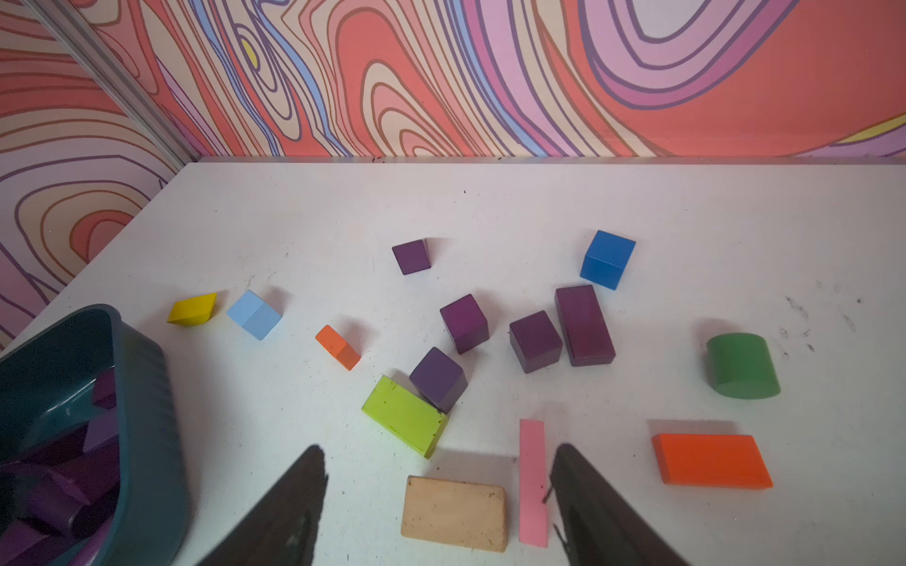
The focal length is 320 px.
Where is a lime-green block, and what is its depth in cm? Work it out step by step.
Pixel: (404, 414)
Edges: (371, 393), (438, 438)
Size in pixels = √((438 - 371)² + (438 - 393)²) = 81 px
Real size ≈ 6.2 cm
Distance from the camera = focal length · real size / size in pixels = 320 · 6.2 / 81 = 24.5 cm
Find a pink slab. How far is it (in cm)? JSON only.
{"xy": [533, 482], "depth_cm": 18.8}
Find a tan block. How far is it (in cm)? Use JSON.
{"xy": [453, 511], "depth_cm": 18.7}
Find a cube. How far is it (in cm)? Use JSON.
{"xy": [438, 377], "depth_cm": 23.3}
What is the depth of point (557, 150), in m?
0.408
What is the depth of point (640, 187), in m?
0.332
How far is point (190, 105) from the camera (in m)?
0.530
